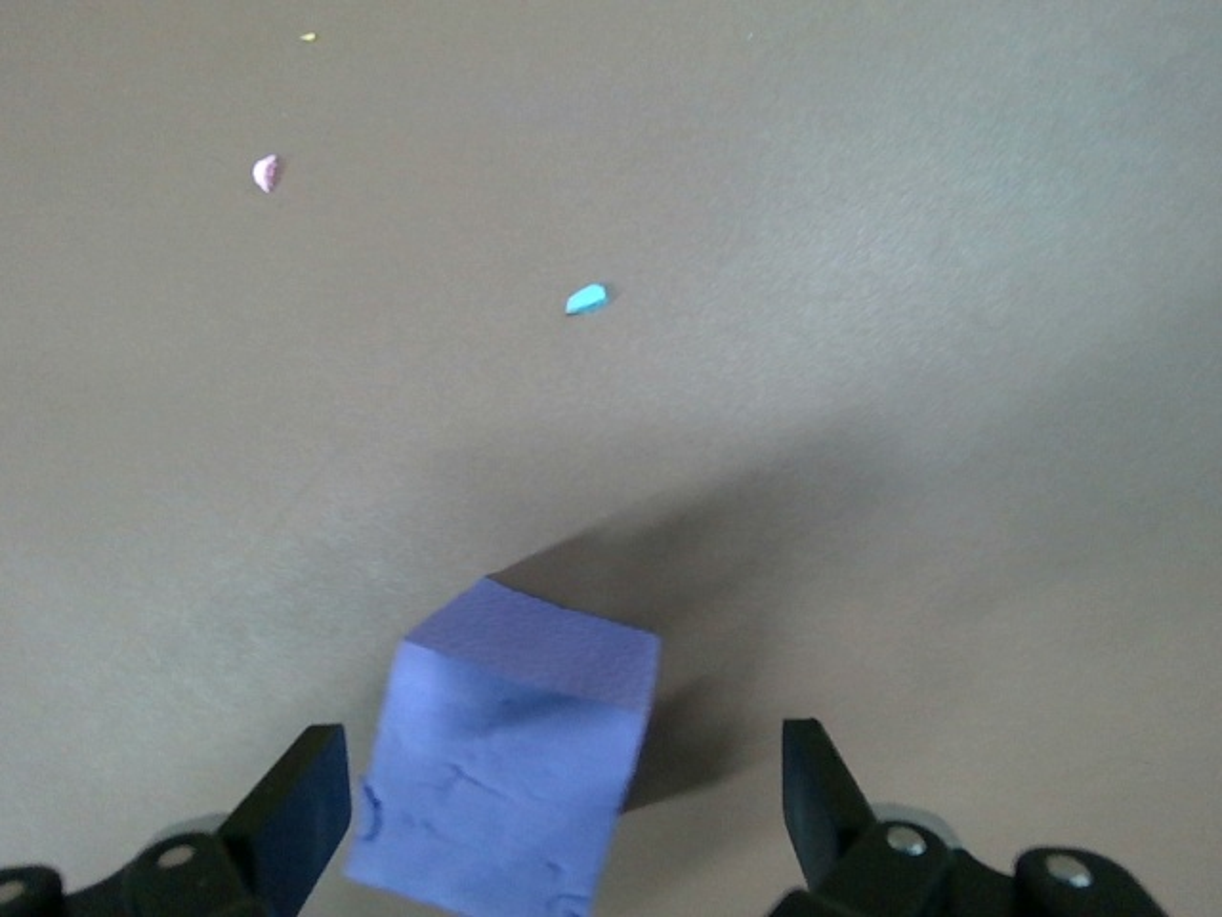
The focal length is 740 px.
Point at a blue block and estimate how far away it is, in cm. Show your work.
Position in the image: (520, 696)
Opposite edges: (382, 717), (622, 794)
Span in pixels = sqrt((622 - 382)^2 + (794 - 717)^2) = 252 px
Actual span ≈ 5.8 cm
Distance = focal length * actual span / span in pixels = 740 * 5.8 / 252 = 17.0 cm
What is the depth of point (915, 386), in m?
0.20
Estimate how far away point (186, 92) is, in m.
0.23
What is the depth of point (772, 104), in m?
0.20
